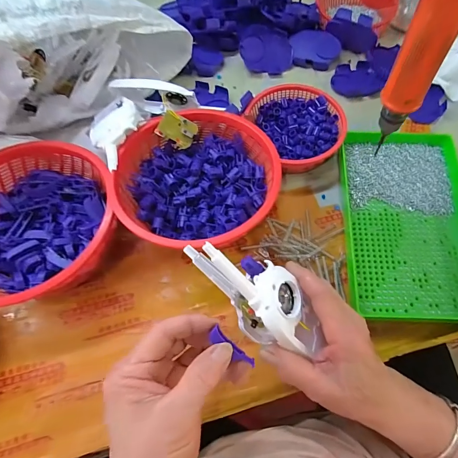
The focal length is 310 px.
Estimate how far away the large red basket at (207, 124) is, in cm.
36.8
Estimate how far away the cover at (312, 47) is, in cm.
51.1
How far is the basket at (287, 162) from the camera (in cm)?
42.8
